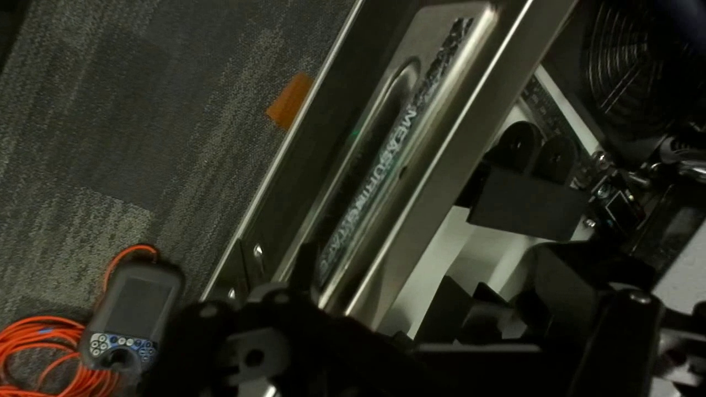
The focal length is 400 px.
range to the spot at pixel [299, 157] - 70.7 cm
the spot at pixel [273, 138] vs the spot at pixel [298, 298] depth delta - 87.9 cm
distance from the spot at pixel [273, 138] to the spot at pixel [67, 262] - 54.7 cm
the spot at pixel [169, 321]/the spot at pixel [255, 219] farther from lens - the spot at pixel [169, 321]
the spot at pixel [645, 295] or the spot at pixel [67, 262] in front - the spot at pixel [645, 295]
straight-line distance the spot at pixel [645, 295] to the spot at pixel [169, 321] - 111.5 cm
